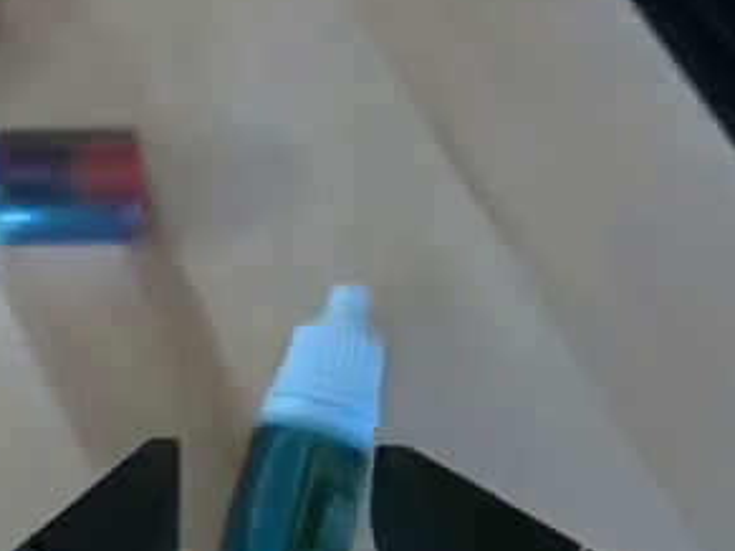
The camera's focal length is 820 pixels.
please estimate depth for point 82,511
roughly 3.0in
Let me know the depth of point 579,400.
roughly 6.0in
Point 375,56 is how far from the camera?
roughly 6.3in
